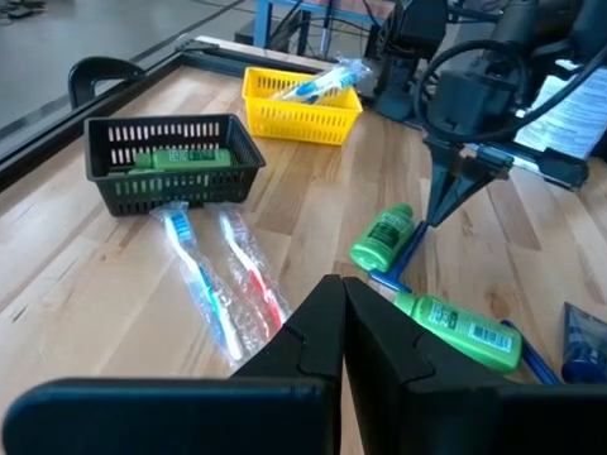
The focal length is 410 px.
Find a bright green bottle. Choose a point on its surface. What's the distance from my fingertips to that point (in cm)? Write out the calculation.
Where the fingertips would meet: pixel (341, 302), depth ≈ 11.0 cm
Bright green bottle: pixel (487, 341), depth ≈ 30.6 cm
Forward = object depth - fingertip depth = 30.6 - 11.0 = 19.6 cm
Right of the fingertips ≈ 12.8 cm
Down from the fingertips ≈ 6.4 cm
Straight-line distance = √(forward² + right² + down²) = √(19.6² + 12.8² + 6.4²) = 24.3 cm
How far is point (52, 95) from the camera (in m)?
2.370
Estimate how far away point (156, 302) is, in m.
0.315
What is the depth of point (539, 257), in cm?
43.5
